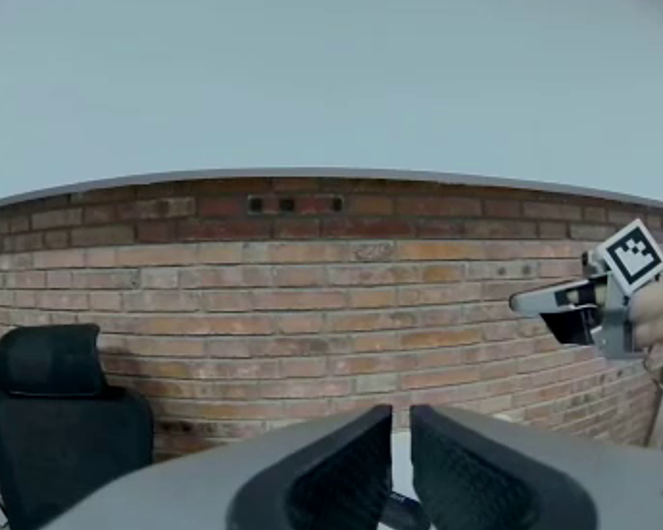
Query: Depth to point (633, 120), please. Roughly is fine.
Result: about 534mm
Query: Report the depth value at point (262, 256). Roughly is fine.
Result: about 710mm
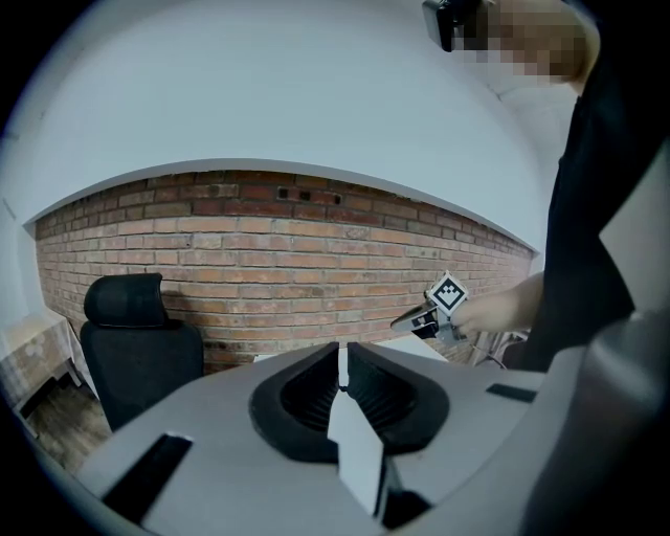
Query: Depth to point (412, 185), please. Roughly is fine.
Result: about 477mm
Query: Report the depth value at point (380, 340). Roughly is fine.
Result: about 734mm
